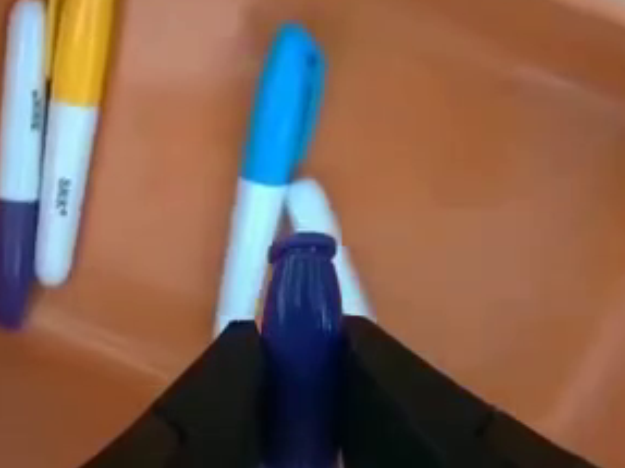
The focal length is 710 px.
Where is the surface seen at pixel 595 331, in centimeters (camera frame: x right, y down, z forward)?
(7.8, 2.7, 21.1)

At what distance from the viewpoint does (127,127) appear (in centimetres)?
19.3

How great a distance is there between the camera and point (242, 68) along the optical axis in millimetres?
189

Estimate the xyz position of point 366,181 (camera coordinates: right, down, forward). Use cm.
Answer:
(1.4, -1.4, 19.8)

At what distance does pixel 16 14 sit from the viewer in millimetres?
172

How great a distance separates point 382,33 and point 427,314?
3.14 inches

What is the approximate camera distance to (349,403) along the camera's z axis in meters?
0.09

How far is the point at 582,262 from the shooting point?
0.20 m

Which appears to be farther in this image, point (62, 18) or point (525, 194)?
point (525, 194)

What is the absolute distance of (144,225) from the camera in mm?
201

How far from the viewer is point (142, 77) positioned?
0.620 ft

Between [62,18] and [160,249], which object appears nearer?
[62,18]

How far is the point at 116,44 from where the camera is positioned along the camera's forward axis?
186mm

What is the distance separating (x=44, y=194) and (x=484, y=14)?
0.12 metres

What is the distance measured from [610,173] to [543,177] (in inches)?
0.67

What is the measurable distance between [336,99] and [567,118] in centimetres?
6.0
